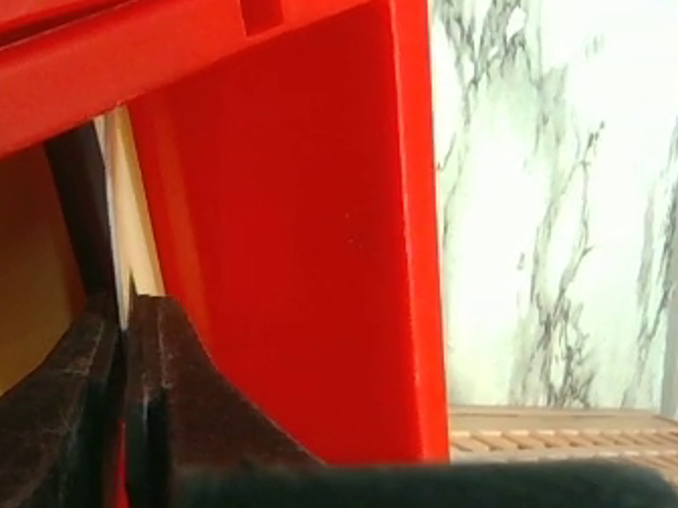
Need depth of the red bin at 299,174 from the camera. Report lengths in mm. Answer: 158 mm
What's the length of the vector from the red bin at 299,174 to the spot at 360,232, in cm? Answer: 1.5 cm
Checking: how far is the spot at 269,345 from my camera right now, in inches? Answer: 7.3 in
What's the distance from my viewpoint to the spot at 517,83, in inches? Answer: 12.4 in
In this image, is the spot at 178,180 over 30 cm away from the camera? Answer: no
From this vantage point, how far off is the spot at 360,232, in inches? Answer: 6.1 in
